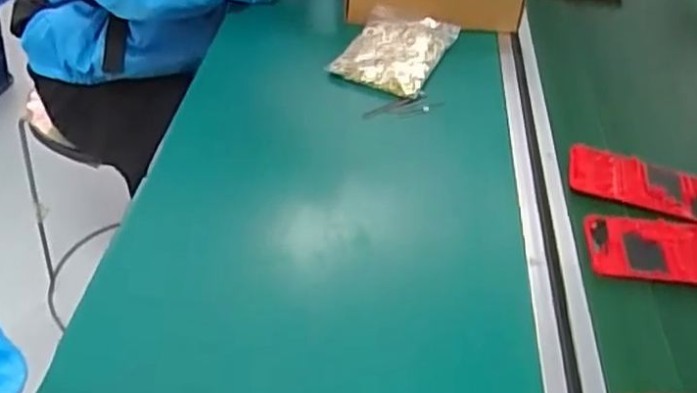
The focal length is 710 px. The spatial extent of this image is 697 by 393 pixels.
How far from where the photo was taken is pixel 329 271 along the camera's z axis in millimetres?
910

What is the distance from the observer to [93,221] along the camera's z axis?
161.8 cm

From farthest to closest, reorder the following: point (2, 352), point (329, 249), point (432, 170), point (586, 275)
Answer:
point (329, 249) → point (432, 170) → point (586, 275) → point (2, 352)

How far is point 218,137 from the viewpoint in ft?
2.627

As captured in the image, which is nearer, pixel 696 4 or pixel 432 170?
pixel 432 170

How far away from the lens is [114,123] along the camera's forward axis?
0.972m

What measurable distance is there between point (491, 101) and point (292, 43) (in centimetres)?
21.9

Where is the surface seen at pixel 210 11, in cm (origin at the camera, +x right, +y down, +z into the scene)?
(-16.5, -22.3, 84.8)

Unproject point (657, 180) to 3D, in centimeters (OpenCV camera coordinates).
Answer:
(27.3, -1.4, 61.7)

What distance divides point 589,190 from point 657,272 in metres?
0.096

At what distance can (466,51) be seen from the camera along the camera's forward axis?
0.759 meters

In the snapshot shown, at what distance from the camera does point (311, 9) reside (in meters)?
0.840

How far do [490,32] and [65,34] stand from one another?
53.4 cm

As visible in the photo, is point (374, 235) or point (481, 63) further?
point (374, 235)

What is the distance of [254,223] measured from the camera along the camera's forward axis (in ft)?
2.898

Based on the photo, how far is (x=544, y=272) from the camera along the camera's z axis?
1.727 feet

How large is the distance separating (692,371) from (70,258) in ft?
4.707

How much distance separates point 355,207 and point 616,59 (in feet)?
2.306

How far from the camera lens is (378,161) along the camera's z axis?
0.804m

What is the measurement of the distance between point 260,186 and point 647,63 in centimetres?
84.2

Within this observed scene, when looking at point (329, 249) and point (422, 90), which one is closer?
point (422, 90)

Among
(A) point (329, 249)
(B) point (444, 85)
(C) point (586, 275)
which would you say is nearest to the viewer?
(C) point (586, 275)

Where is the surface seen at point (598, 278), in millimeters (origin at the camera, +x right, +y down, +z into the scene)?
(188, 62, 532)
